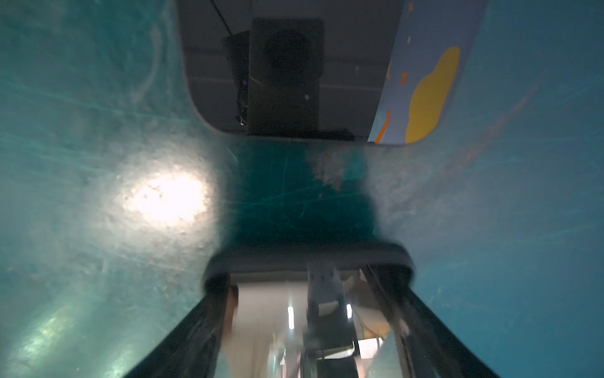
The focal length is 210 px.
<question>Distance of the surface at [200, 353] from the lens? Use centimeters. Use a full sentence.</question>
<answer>Along the camera's viewing axis, the surface at [200, 353] is 7.6 cm out.</answer>
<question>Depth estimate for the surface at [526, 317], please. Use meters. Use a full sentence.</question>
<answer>The z-distance from the camera to the surface at [526, 317] is 0.131 m.</answer>
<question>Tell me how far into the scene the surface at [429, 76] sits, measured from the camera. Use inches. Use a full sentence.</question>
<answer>The z-distance from the camera to the surface at [429, 76] is 2.4 in.</answer>
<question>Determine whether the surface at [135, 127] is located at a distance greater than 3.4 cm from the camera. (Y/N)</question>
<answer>Y.</answer>
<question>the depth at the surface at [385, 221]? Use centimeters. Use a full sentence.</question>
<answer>The surface at [385, 221] sits 8.6 cm from the camera.</answer>
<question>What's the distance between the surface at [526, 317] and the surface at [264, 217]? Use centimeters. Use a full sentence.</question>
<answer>The estimated distance from the surface at [264, 217] to the surface at [526, 317] is 17.5 cm.</answer>
